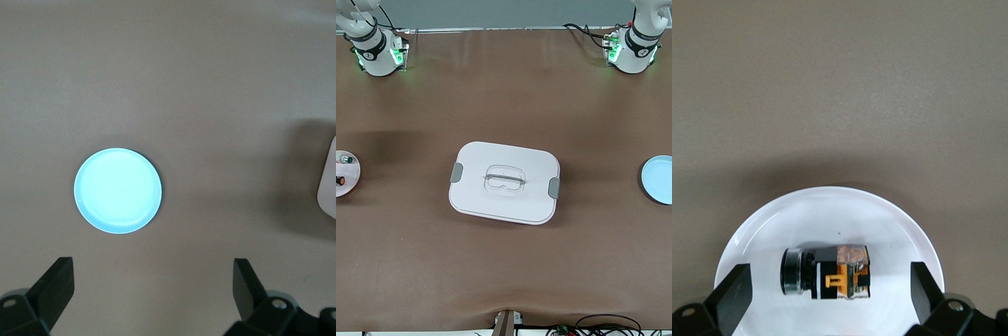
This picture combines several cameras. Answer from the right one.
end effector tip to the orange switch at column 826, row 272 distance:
40 mm
